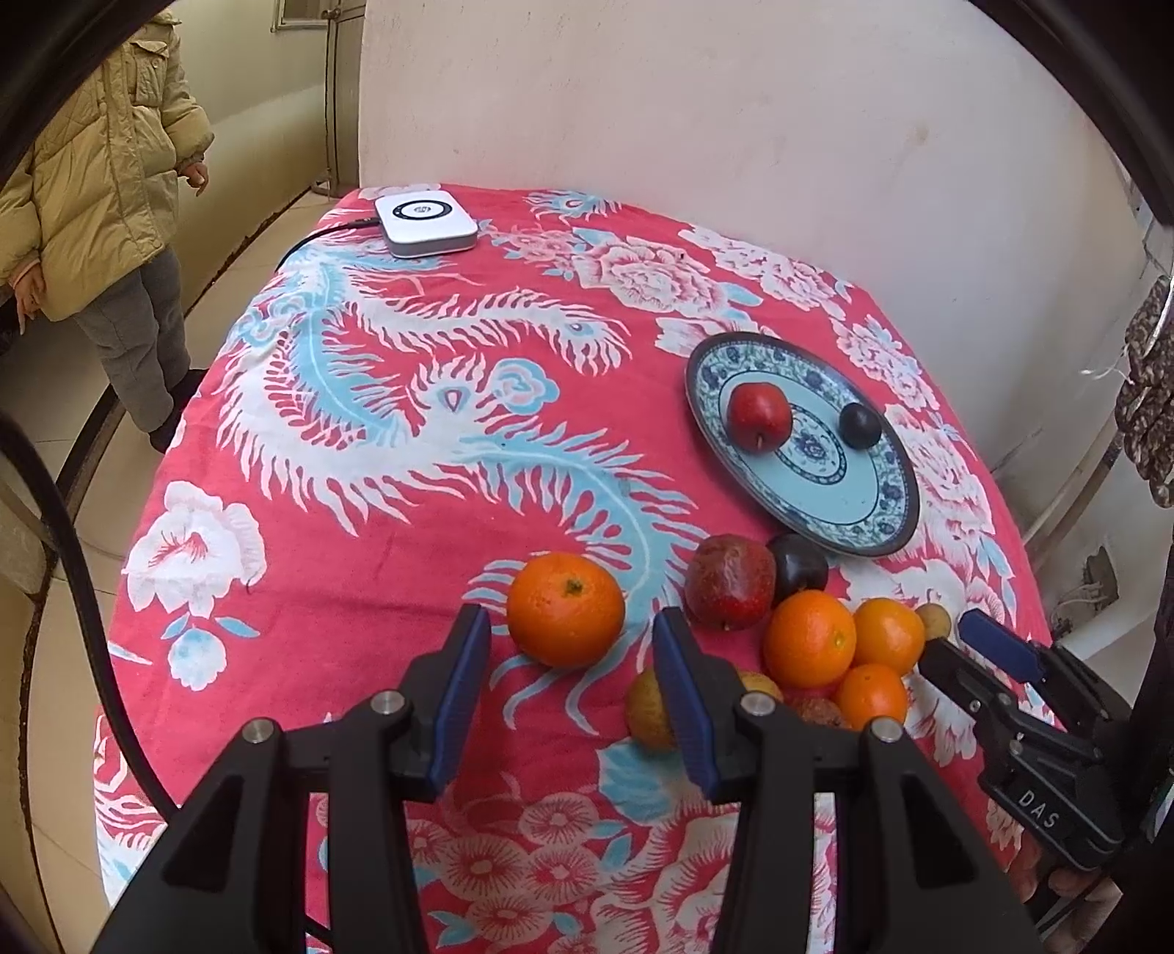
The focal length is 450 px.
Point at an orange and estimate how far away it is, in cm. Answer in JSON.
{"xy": [564, 604], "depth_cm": 11.4}
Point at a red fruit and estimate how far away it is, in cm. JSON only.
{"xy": [756, 412], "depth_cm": 17.7}
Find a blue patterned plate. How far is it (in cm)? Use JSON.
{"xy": [853, 501], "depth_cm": 19.3}
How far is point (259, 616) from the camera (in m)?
0.119
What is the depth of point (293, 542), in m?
0.135
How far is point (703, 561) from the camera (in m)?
0.138
